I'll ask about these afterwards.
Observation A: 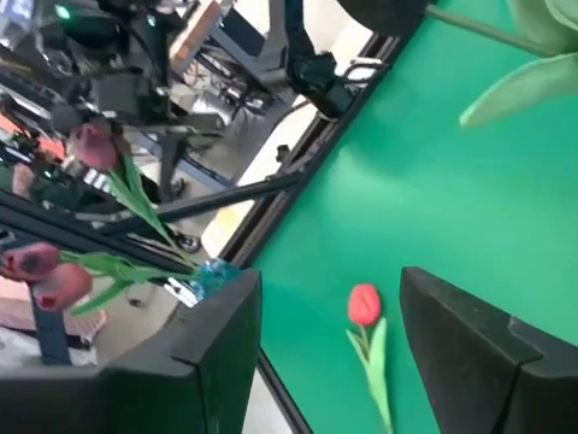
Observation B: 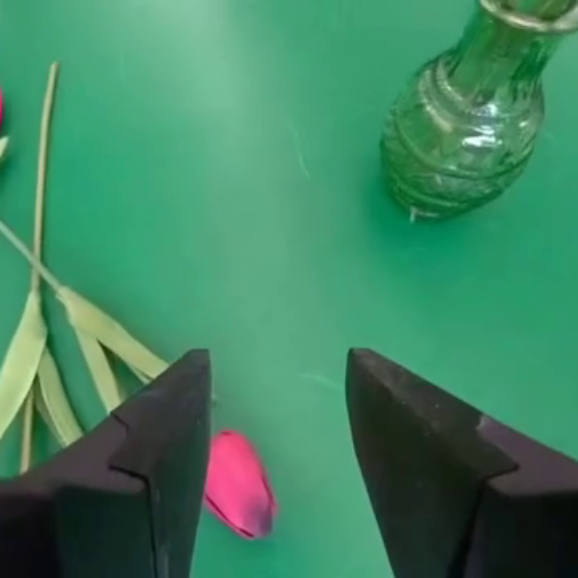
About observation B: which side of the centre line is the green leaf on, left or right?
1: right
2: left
2
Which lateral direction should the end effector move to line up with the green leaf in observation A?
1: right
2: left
1
